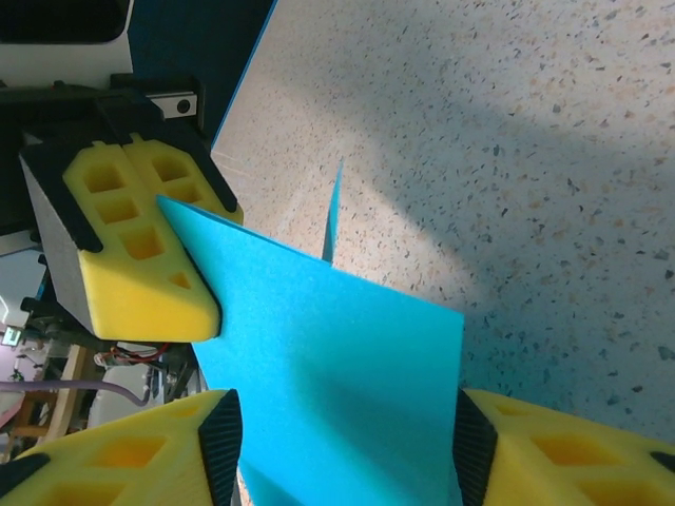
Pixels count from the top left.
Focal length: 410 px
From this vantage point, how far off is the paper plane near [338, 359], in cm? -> Roughly 8.7 cm
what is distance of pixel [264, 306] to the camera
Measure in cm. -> Roughly 10.0 cm
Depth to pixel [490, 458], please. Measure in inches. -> Roughly 2.8 in
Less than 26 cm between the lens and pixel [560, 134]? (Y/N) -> Y
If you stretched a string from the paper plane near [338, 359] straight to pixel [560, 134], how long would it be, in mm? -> Roughly 122 mm
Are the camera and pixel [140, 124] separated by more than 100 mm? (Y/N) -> Y
